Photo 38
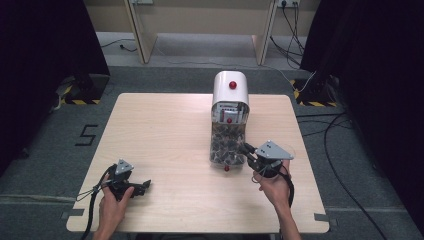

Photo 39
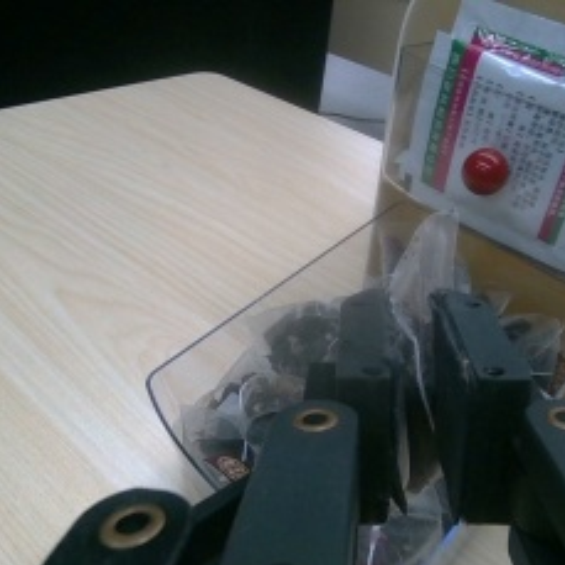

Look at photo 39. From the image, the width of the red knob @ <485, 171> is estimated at 1.7 centimeters.
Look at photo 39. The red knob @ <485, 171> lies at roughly 19.6 centimeters from the camera.
